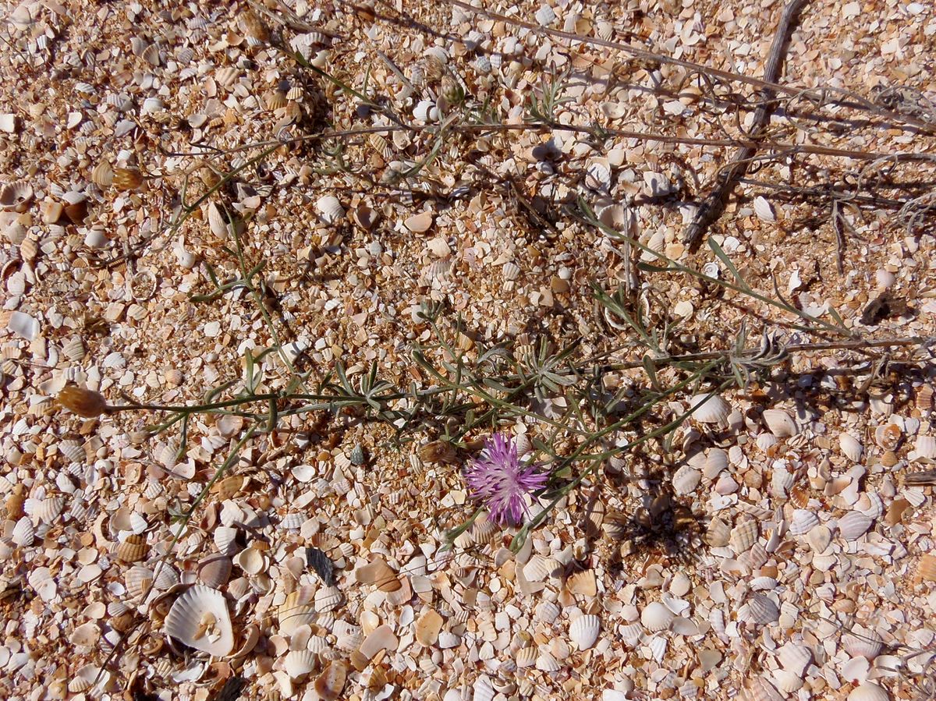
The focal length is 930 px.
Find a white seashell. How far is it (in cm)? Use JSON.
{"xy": [201, 621], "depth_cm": 32.5}
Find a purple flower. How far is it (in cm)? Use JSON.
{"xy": [504, 479], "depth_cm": 30.7}
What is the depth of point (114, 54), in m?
0.37
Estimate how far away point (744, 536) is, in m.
0.32
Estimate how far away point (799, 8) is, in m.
0.35
